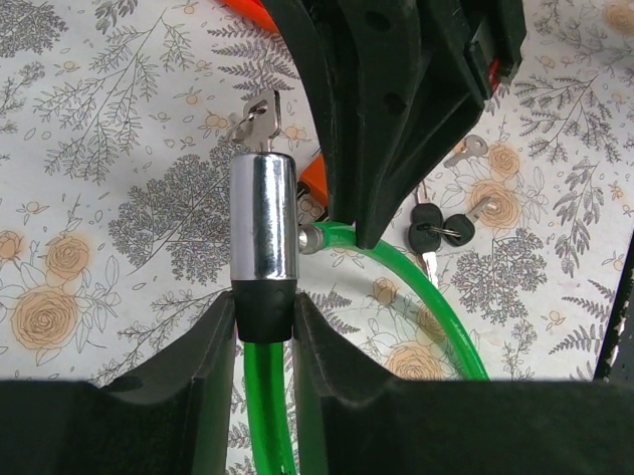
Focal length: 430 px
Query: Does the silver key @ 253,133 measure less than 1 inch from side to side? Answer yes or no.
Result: Yes
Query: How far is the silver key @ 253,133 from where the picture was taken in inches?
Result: 5.3 inches
